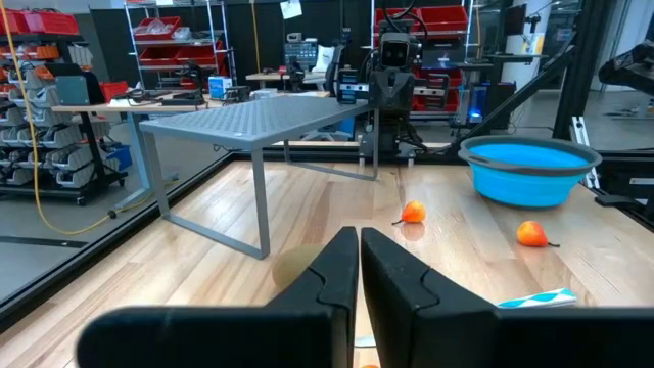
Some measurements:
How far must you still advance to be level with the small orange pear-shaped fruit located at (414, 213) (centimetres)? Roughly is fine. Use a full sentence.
Along where the gripper points, the separation between its tips and the small orange pear-shaped fruit located at (414, 213) is 35 centimetres.
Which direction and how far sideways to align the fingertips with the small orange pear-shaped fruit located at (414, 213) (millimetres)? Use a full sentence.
To line the gripper up with the small orange pear-shaped fruit located at (414, 213), it needs to move 113 millimetres to the right.
